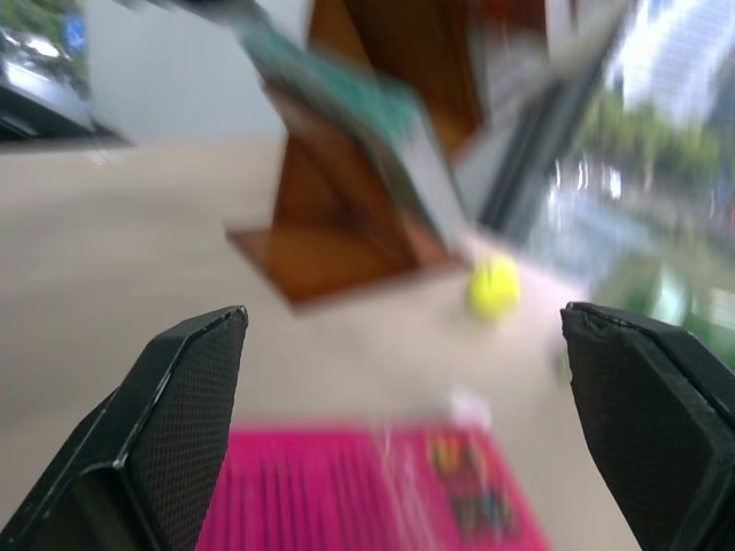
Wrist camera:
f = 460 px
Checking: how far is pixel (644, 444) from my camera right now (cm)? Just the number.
7.1
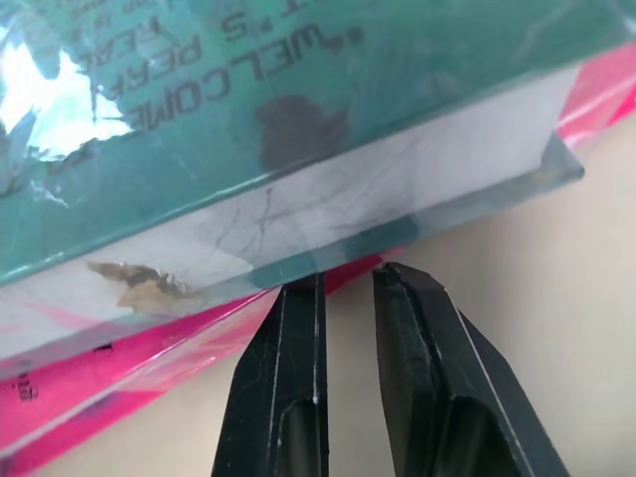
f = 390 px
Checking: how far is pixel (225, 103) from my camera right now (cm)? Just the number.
6.1
